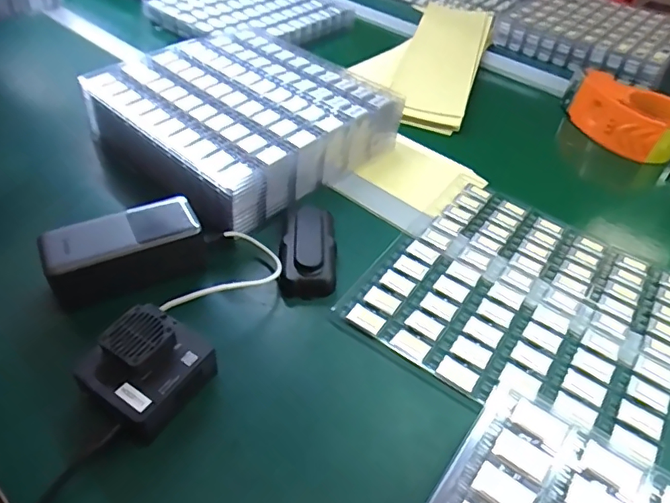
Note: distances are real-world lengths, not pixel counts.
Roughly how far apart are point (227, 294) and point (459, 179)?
31.1 cm

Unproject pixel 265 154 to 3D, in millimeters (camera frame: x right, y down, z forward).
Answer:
(-68, -94, 487)

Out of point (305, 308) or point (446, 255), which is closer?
point (305, 308)

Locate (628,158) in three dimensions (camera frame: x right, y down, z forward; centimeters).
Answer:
(39.0, -12.4, 69.0)

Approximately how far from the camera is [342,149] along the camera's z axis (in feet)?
1.798

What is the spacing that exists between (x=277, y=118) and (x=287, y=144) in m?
0.054

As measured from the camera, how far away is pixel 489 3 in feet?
3.385

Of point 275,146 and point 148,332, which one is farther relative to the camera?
point 275,146

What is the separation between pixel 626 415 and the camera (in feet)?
1.295

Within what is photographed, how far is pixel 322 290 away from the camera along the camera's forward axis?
1.478 feet

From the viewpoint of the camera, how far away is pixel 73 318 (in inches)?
17.41

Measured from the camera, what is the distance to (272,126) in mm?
520

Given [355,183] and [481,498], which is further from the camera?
[355,183]

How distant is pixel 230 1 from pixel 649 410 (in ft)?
2.786

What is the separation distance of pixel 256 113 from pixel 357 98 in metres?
0.122

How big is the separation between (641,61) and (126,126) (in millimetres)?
746

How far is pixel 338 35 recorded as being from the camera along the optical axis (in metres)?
0.887

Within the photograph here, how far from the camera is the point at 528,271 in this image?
49.6 centimetres

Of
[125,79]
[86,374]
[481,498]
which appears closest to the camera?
[481,498]

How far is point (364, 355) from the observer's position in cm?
41.3

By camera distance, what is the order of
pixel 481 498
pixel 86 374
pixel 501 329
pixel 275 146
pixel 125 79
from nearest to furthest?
pixel 481 498 < pixel 86 374 < pixel 501 329 < pixel 275 146 < pixel 125 79

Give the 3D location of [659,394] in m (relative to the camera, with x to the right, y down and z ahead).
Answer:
(0.252, 0.112, 0.406)

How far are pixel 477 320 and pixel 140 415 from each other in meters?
0.284
